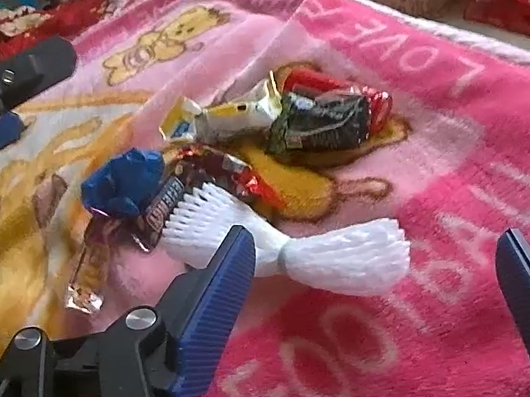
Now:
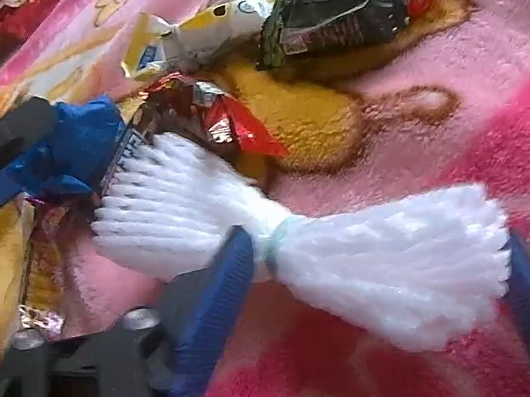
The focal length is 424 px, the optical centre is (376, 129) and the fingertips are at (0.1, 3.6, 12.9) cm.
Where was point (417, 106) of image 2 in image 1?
[368, 188]
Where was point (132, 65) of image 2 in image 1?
[168, 131]
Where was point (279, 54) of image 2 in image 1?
[282, 145]
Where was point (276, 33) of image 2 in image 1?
[282, 131]
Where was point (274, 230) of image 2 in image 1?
[284, 243]
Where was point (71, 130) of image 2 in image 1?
[139, 169]
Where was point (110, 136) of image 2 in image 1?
[156, 179]
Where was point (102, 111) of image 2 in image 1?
[155, 161]
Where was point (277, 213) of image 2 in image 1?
[283, 236]
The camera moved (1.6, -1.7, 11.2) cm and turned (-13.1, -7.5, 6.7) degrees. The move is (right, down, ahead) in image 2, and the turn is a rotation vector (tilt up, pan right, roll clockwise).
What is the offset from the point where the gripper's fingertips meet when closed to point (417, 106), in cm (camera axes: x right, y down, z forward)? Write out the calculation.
Match in image 1: (368, 188)
Lens distortion: too large to triangulate
Depth by eye ~ 15.9 cm
Right of the camera = (x - centre x) * depth / focal length = (417 - 376) * 15.9 / 424 = 1.5 cm
Down from the camera = (y - centre y) * depth / focal length = (106 - 129) * 15.9 / 424 = -0.9 cm
Offset = (right, down, depth) - fingertips = (1.5, -0.9, 15.9) - (0.1, 3.6, 12.9) = (1.4, -4.5, 3.0) cm
Between the fingers? no
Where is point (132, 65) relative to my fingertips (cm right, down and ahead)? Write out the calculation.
Match in image 1: (168, 131)
Lens distortion: too large to triangulate
Depth by eye ~ 22.7 cm
Right of the camera ~ -15.0 cm
Down from the camera ~ -4.0 cm
Offset = (right, down, depth) - fingertips = (-15.0, -4.0, 22.7) - (0.1, 3.6, 12.9) = (-15.1, -7.6, 9.8) cm
Between the fingers? no
